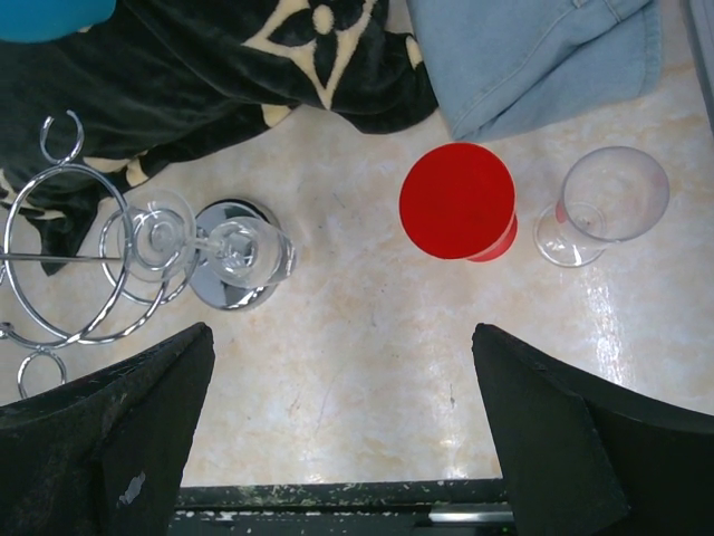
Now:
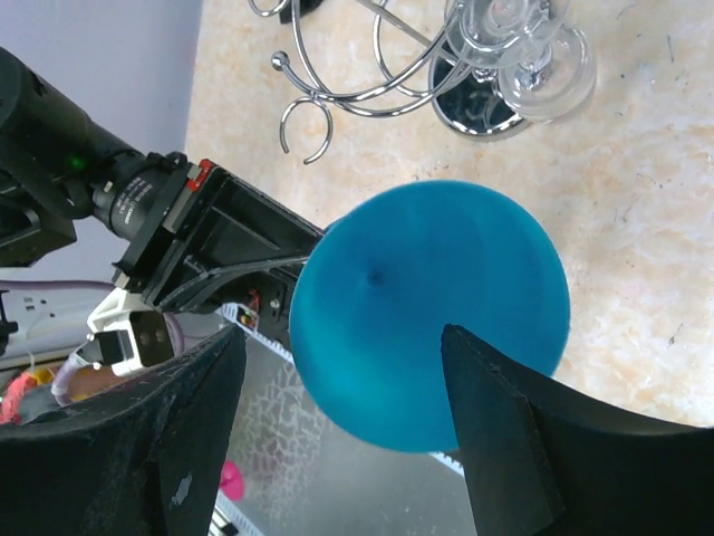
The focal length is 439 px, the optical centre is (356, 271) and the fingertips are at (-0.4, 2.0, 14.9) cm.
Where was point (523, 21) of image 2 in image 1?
[181, 238]
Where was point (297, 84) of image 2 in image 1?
[24, 344]
